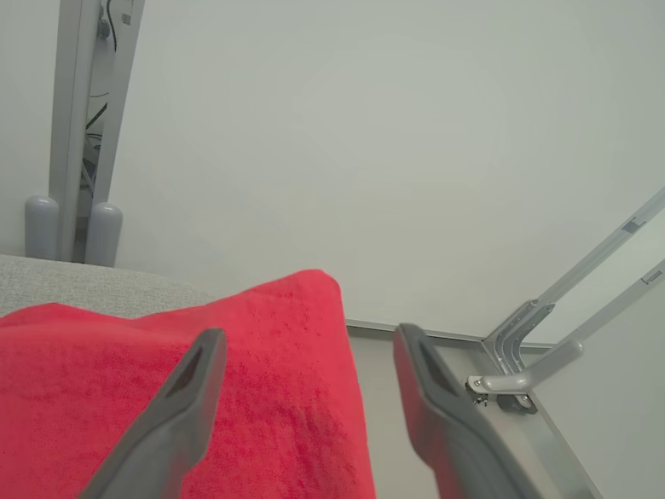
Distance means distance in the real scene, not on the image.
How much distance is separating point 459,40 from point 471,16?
0.083 feet

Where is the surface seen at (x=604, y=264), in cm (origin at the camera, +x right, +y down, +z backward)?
(50.7, 3.1, -81.9)

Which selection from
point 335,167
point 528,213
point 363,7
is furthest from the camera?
point 528,213

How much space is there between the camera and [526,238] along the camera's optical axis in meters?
0.748

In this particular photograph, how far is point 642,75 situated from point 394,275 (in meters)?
0.430

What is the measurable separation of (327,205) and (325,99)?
153 mm

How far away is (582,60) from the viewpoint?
0.564m

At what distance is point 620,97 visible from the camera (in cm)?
60.8

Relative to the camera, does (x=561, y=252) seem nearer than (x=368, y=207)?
No

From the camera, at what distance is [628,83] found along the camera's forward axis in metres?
0.598

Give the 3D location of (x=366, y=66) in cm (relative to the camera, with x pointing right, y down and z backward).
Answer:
(3.7, -21.1, -52.1)

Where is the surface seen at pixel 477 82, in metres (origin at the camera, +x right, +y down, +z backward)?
(0.177, -0.204, -0.561)

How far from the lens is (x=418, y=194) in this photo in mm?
653

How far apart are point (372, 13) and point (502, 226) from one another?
0.397 meters

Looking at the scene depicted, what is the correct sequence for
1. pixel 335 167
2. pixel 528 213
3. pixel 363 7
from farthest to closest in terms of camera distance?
1. pixel 528 213
2. pixel 335 167
3. pixel 363 7

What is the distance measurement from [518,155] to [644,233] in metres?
0.350

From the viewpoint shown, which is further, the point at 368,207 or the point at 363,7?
the point at 368,207

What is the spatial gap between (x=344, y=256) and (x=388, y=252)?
7.4 centimetres

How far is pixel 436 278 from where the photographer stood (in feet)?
2.529

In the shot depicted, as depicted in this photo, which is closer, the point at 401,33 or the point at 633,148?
the point at 401,33

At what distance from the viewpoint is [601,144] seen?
653 mm

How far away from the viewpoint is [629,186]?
28.16 inches

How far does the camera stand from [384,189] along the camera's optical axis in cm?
63.5
